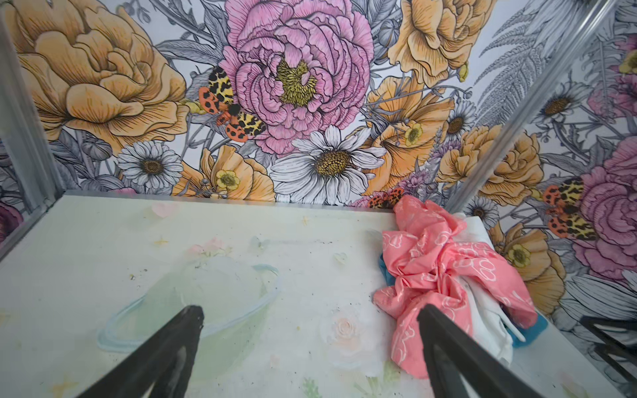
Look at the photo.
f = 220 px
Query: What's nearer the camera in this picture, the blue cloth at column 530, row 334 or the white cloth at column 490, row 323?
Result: The white cloth
